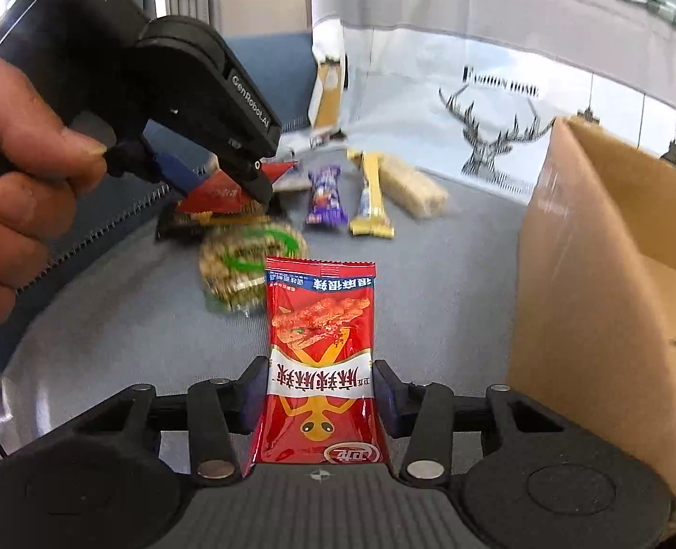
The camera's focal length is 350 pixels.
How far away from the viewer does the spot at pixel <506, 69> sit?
45.2 centimeters
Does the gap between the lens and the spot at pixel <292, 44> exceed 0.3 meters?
yes
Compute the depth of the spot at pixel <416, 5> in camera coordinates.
46.2 centimeters
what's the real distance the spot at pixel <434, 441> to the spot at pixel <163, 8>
85.9 centimeters
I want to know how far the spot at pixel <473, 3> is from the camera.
42.8 centimeters
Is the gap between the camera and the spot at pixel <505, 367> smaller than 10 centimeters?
no
